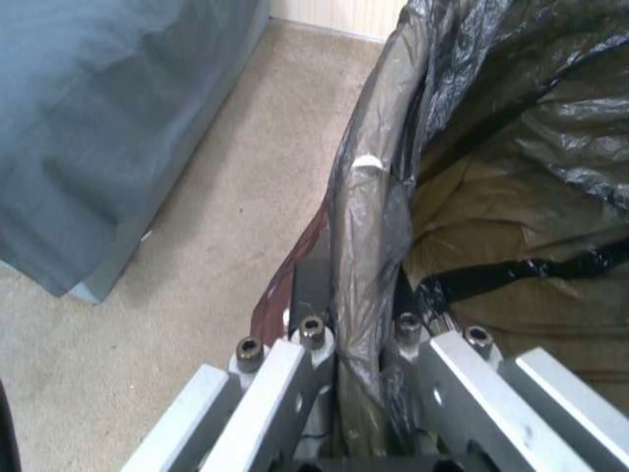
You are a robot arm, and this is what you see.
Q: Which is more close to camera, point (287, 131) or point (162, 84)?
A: point (162, 84)
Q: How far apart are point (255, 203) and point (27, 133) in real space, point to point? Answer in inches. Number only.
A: 14.2
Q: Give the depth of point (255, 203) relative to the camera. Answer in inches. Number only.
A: 24.4
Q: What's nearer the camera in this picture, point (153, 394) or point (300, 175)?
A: point (153, 394)
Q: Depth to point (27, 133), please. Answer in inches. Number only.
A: 11.5
